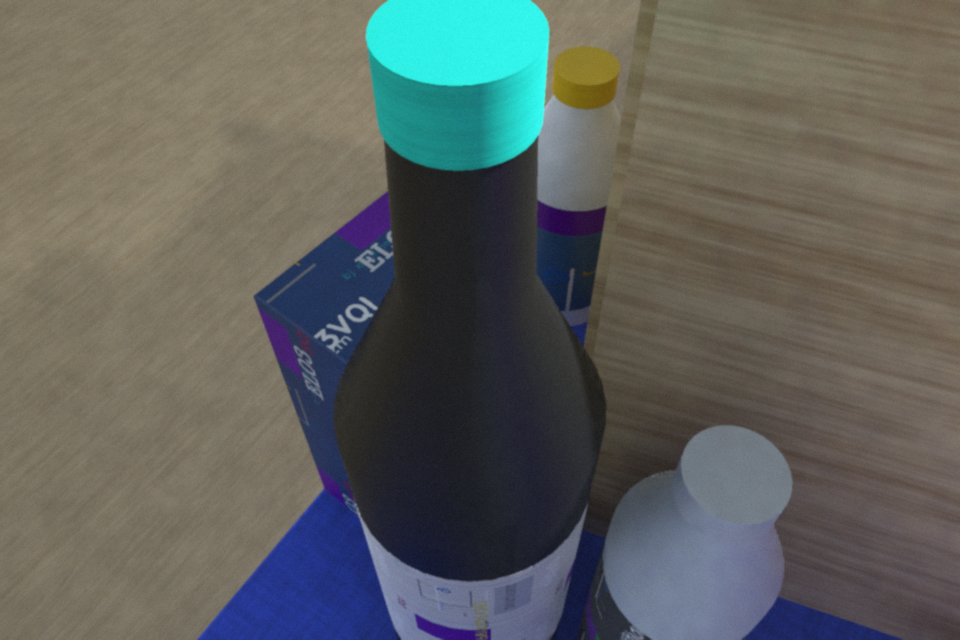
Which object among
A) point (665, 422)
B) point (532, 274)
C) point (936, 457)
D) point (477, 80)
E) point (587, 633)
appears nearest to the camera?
point (477, 80)

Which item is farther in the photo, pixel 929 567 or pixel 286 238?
pixel 286 238

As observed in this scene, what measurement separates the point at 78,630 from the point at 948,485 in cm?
124.4

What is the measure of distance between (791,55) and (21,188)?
1934 mm

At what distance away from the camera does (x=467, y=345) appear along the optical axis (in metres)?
0.17

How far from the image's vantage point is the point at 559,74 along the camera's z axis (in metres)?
0.36

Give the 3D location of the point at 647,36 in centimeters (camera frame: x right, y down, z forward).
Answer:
(3.9, -6.6, 18.4)

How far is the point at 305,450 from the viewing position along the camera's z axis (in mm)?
1349

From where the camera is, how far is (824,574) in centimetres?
34.0

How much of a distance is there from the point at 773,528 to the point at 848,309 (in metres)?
0.07

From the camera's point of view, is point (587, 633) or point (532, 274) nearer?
point (532, 274)

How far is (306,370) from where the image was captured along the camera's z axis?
11.71 inches

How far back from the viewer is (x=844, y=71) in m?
0.17

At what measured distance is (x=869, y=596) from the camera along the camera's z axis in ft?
1.12

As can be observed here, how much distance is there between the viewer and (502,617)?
25.6 cm

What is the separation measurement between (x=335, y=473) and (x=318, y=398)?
0.07 metres

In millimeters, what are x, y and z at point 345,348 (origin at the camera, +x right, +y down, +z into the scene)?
(-46, 10, 267)
